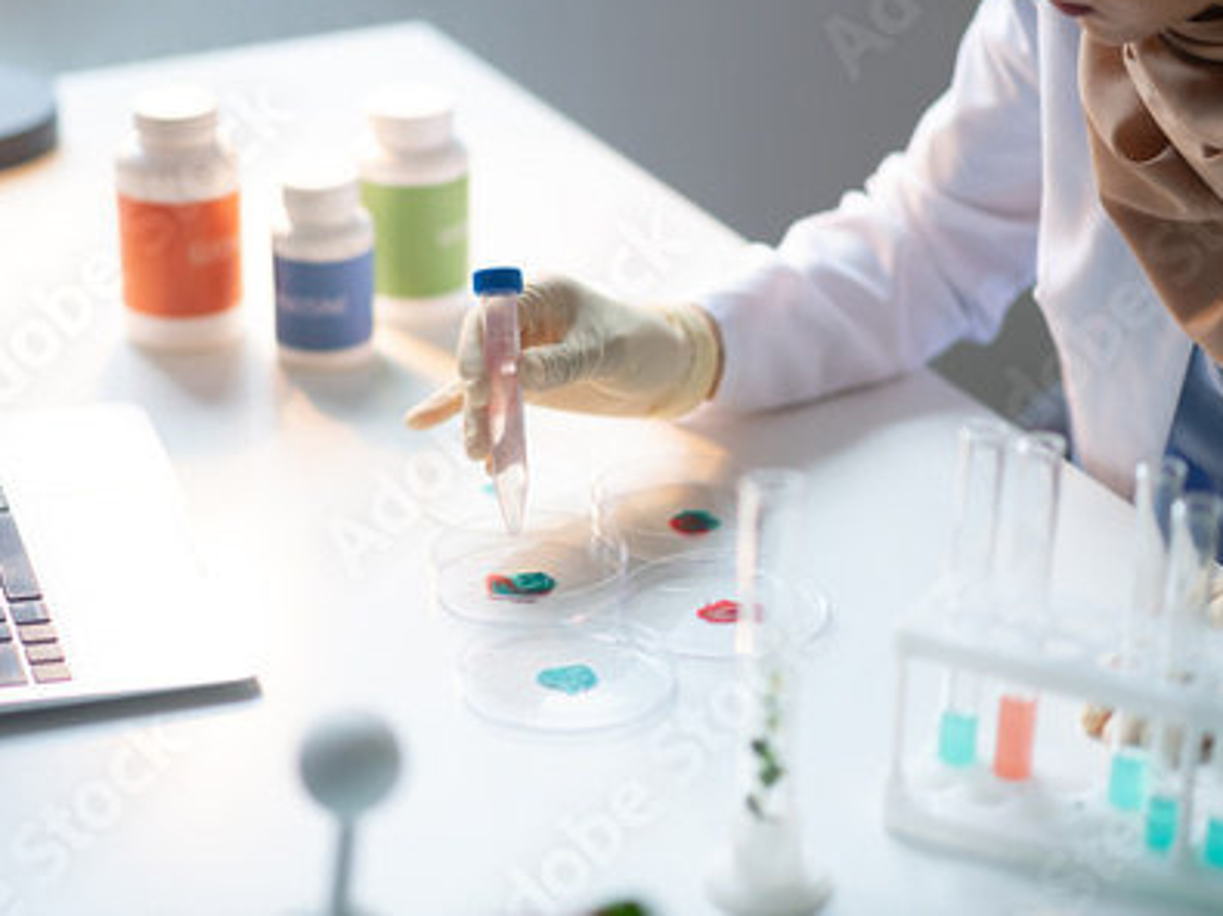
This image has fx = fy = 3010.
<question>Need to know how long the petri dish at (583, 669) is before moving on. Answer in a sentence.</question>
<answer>The longest visible dimension of the petri dish at (583, 669) is 0.09 m.</answer>
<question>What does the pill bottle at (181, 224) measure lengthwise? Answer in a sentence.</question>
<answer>The estimate for the length of the pill bottle at (181, 224) is 0.13 m.</answer>
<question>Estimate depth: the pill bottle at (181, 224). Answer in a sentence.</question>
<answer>Looking through the camera, the pill bottle at (181, 224) is about 1.46 m away.</answer>
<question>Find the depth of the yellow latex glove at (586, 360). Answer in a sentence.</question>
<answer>The camera is separated from the yellow latex glove at (586, 360) by 1.37 m.</answer>
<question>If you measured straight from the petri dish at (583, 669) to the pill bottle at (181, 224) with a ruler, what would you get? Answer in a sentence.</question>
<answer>A string stretched from the petri dish at (583, 669) to the pill bottle at (181, 224) would measure 0.36 m.</answer>
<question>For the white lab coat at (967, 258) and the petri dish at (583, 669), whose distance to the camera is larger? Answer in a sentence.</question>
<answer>In this photo, of the white lab coat at (967, 258) and the petri dish at (583, 669), the more distant one is the white lab coat.</answer>
